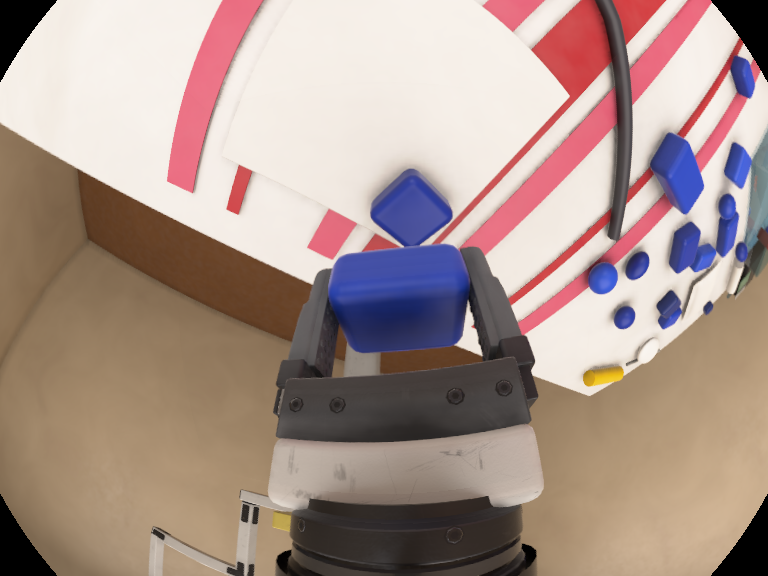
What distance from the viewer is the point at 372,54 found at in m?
0.12

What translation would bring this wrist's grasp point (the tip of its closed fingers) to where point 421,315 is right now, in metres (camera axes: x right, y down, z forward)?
(0.008, 0.020, -0.022)

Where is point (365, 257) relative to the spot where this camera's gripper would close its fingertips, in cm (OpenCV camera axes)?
(-1.5, -0.4, -1.8)

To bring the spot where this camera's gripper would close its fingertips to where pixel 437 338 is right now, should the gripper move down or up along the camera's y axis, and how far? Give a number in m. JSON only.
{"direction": "down", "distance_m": 0.033}

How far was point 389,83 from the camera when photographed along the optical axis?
0.452 feet

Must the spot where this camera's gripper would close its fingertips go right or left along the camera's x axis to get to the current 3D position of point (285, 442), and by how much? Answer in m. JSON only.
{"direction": "left", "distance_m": 0.034}

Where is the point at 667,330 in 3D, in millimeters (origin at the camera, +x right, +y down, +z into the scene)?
(718, 108, 376)

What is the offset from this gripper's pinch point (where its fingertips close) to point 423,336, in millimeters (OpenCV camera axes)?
(11, 31, -11)

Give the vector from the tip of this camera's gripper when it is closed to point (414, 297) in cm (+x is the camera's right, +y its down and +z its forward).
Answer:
(0.4, 1.3, -2.9)

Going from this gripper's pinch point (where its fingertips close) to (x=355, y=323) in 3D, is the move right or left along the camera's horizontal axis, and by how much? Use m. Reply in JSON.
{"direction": "left", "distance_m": 0.020}

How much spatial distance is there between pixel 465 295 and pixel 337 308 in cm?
5.2

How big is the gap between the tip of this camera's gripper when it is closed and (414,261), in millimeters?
25

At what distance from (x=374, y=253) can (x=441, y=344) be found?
0.05 meters

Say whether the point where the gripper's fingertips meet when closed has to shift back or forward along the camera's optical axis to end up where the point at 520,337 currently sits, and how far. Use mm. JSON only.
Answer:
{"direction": "back", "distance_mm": 52}

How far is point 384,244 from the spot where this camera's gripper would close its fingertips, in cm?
11.1

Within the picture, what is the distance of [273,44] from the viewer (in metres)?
0.11

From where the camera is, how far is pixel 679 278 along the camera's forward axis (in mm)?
256

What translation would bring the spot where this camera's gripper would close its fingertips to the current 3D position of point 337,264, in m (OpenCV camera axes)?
(-0.028, -0.001, -0.017)

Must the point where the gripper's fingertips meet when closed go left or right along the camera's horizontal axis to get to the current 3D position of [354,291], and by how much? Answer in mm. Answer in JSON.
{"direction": "left", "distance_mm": 19}

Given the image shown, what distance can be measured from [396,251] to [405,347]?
47mm
